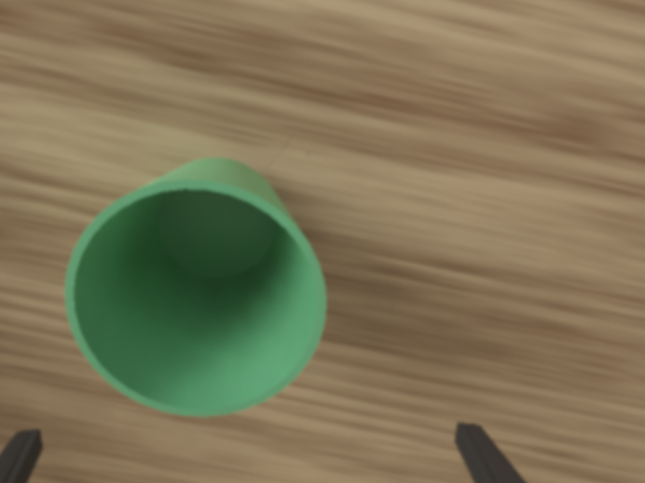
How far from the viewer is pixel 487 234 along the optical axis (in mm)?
302

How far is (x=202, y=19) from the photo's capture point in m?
0.26

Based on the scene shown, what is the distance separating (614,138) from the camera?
292mm

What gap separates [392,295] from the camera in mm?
309

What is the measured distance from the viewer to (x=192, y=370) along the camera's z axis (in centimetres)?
23.4

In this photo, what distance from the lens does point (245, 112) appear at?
0.27 m

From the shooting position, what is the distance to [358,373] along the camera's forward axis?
1.060 ft

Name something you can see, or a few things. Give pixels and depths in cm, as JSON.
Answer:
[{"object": "cup", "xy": [196, 291], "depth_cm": 28.0}]
